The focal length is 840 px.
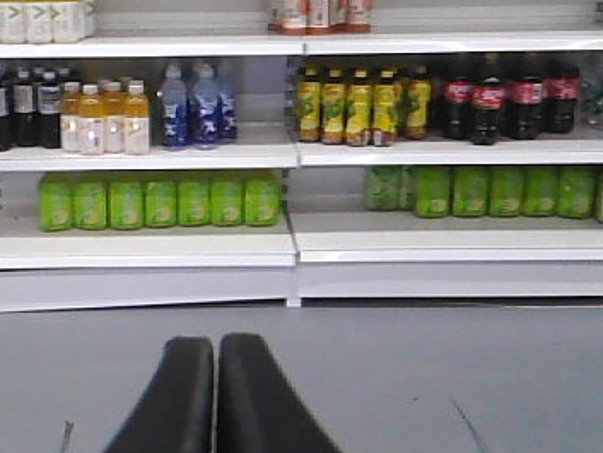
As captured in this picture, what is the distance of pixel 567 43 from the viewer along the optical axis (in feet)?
7.354

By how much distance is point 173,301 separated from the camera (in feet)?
7.470

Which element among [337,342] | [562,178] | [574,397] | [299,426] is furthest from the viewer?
[562,178]

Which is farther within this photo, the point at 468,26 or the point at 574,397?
the point at 468,26

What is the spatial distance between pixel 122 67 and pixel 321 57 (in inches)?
22.42

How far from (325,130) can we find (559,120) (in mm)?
659

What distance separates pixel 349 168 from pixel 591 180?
684mm

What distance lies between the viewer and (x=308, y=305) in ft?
7.706

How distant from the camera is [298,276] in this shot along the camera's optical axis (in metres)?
2.296

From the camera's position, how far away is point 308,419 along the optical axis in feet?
0.304

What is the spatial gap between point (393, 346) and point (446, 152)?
539 mm

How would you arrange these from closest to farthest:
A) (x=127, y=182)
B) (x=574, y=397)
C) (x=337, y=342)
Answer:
(x=574, y=397) → (x=337, y=342) → (x=127, y=182)

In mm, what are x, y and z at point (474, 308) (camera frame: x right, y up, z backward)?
(461, -221, -2373)

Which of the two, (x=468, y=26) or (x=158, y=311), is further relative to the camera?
(x=468, y=26)

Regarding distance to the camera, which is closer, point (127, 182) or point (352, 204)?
point (127, 182)

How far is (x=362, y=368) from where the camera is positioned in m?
2.040

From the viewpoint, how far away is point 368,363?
2.067m

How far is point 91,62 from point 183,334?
81.2 cm

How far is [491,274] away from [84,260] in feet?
3.586

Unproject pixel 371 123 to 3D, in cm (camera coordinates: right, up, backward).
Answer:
(18.8, 27.9, -232.1)

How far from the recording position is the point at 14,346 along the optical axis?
2.069m

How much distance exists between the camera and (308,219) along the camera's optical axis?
2517mm

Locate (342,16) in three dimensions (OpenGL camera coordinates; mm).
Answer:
(109, 568, -2287)
